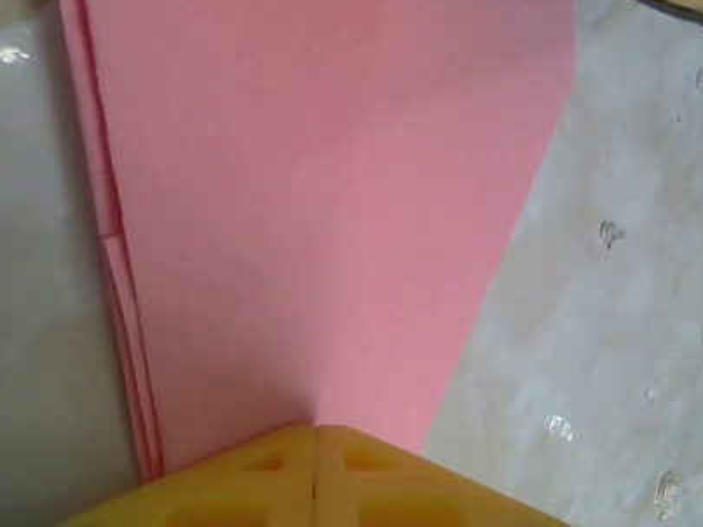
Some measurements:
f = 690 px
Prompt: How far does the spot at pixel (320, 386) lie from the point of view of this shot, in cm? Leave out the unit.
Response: 9.5

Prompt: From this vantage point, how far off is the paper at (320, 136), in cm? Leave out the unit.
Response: 8.5

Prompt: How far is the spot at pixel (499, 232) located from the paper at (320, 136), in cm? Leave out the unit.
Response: 4.6

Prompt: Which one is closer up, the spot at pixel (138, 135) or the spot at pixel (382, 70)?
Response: spot at pixel (138, 135)

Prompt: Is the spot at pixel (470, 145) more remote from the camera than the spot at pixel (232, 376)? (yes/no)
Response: Yes

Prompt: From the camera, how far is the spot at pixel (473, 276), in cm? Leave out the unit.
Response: 11.6

